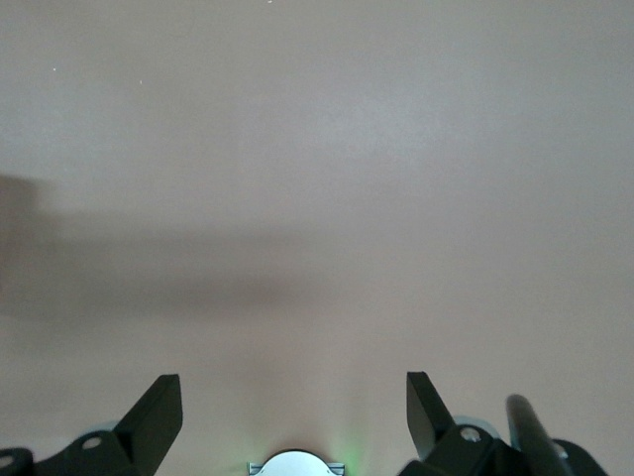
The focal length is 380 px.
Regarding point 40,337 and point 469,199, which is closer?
point 469,199

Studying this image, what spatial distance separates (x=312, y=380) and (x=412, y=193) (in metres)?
0.38

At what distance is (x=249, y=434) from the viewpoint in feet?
2.38

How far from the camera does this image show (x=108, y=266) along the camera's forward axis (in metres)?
0.67

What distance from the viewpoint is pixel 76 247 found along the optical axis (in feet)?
2.18

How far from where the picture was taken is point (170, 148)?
2.073 ft

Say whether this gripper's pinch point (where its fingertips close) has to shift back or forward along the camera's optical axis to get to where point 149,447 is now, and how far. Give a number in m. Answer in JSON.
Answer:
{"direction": "back", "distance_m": 0.043}

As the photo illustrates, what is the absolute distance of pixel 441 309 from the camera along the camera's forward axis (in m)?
0.68

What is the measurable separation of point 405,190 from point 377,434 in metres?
0.46

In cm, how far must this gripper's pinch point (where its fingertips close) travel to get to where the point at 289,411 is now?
61.4

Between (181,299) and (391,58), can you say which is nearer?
(391,58)

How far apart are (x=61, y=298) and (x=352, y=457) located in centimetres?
61.4

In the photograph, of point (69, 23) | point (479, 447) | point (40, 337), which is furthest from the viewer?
point (40, 337)

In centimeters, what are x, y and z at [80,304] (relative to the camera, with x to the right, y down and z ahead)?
(-42.9, 11.7, 68.3)

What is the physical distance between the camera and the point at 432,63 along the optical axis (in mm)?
605

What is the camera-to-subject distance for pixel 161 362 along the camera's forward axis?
702mm

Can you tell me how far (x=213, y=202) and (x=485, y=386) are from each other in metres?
0.59

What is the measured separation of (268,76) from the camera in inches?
24.02

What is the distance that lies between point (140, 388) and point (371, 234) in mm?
516

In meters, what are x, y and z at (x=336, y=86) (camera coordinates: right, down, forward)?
(0.027, -0.244, 0.612)

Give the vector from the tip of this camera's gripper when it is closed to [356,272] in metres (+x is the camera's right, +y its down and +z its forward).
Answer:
(0.074, -0.003, 0.504)

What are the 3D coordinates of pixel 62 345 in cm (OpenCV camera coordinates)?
(-47.1, 19.5, 69.7)

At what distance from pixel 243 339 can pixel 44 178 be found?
0.44 meters

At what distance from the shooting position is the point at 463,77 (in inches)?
23.94

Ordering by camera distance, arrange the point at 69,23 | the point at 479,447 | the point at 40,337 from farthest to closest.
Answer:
the point at 40,337, the point at 69,23, the point at 479,447

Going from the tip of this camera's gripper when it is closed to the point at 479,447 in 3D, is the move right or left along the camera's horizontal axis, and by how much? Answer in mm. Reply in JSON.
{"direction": "right", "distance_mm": 52}

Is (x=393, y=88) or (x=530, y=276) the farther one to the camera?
(x=530, y=276)
